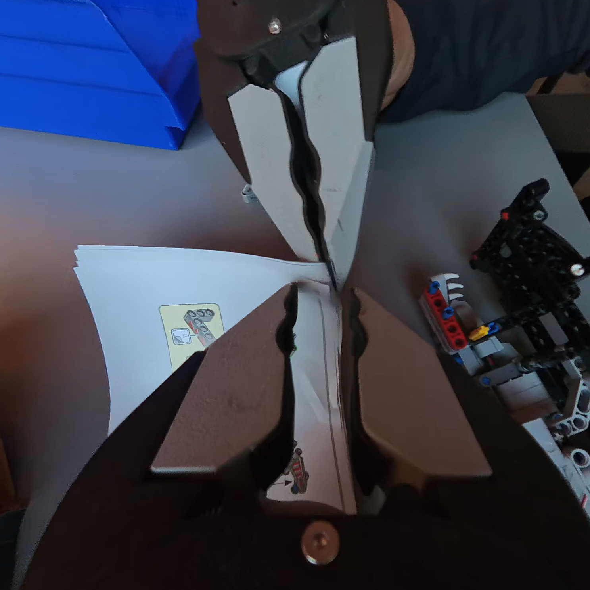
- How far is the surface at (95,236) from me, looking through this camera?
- 9.9 inches
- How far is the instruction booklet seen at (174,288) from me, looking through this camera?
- 6.4 inches
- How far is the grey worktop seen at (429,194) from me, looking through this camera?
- 9.8 inches
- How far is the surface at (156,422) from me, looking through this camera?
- 2.9 inches
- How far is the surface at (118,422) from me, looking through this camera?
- 7.5 inches
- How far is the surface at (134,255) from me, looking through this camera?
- 6.3 inches
